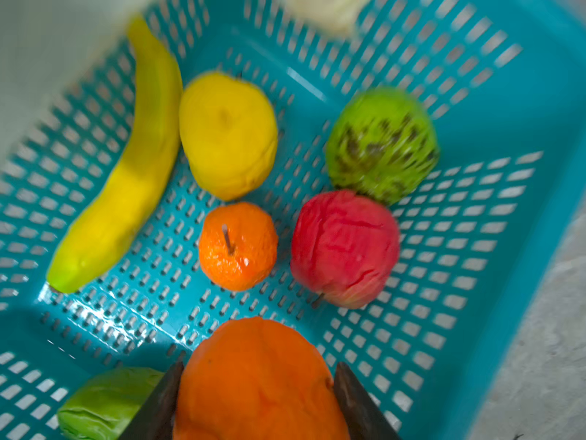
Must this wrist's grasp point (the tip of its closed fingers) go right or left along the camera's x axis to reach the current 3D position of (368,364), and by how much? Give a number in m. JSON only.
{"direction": "right", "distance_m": 0.058}

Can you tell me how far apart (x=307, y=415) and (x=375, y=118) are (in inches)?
5.71

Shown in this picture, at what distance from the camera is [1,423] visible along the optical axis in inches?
4.62

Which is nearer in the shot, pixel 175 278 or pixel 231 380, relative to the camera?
pixel 231 380

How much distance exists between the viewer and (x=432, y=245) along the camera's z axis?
16.6cm

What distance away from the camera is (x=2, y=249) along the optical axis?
0.129m

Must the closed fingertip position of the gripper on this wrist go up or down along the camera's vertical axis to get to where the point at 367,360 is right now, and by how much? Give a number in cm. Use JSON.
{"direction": "down", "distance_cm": 2.6}

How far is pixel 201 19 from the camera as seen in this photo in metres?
0.187

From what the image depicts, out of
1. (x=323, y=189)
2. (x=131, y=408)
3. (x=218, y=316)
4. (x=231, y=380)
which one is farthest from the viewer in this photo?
(x=323, y=189)

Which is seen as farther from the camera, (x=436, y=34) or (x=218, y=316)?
(x=218, y=316)

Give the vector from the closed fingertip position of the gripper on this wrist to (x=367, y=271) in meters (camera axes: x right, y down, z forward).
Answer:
(0.054, -0.027, 0.056)

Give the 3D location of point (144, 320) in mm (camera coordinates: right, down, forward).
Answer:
(-116, 73, 176)

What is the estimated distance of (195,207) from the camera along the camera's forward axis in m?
0.192

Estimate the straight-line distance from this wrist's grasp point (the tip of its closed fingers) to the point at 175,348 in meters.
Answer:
0.125

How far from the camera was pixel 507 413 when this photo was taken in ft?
0.767

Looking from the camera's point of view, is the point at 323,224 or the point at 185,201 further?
the point at 185,201

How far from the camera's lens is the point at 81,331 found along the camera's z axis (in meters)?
0.166

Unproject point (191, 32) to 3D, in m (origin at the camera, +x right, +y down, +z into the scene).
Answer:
(-0.078, -0.132, 0.186)

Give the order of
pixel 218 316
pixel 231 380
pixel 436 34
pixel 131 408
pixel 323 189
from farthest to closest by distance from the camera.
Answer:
pixel 323 189 > pixel 218 316 > pixel 436 34 > pixel 131 408 > pixel 231 380

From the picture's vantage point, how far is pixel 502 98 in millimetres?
169

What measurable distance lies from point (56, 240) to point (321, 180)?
0.207 m

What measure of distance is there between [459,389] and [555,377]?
21.9 centimetres

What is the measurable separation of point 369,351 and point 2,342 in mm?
244

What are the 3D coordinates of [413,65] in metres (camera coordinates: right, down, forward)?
(0.077, -0.094, 0.178)

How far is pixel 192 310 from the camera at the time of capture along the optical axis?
18.5 centimetres

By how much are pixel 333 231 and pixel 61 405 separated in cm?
21.1

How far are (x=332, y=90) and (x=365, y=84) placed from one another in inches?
1.04
